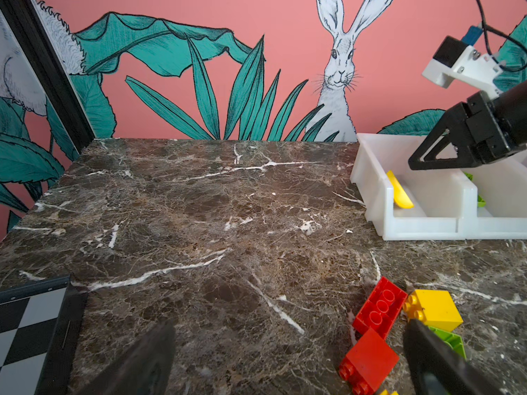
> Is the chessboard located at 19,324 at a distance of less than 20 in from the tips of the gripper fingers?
Yes.
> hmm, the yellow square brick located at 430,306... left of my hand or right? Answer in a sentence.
In the photo, the yellow square brick located at 430,306 is found to the right of the gripper.
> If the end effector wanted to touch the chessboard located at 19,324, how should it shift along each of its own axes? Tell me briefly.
You'd move 8.9 in left, 3.6 in down and 2.7 in forward.
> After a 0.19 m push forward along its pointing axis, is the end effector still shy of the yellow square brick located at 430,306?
No.
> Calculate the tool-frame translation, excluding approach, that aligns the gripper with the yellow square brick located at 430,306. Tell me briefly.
You'd move 5.9 in right and 4.6 in down.
